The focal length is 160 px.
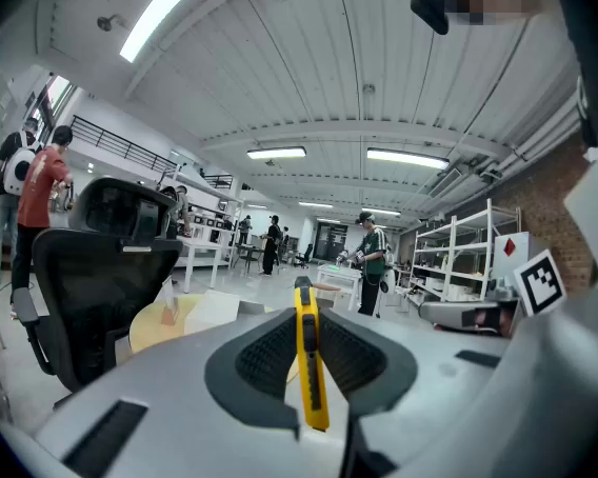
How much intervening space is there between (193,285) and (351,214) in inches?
186.94

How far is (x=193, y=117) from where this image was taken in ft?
7.26

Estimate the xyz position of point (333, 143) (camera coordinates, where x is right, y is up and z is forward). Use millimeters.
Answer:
(618, 1730, 2576)

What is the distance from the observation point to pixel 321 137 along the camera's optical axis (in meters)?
2.47

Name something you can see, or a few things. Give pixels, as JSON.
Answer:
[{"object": "yellow utility knife", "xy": [307, 355]}]

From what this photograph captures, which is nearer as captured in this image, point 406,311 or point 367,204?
point 406,311

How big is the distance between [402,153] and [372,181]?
1.88 metres

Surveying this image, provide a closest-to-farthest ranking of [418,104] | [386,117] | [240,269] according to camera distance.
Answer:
[418,104] < [386,117] < [240,269]

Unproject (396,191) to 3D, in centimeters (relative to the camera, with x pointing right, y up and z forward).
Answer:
(241.1, 117.3, 346.8)

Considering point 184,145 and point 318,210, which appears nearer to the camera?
point 184,145

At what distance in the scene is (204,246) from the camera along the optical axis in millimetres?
2293

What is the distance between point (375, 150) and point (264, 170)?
3.16 meters

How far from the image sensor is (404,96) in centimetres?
125.7

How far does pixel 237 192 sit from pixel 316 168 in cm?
241.5

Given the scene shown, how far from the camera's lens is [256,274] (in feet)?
13.64

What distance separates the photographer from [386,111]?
157.6cm

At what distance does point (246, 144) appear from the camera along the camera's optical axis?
3032mm

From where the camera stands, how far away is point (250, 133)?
2543 millimetres
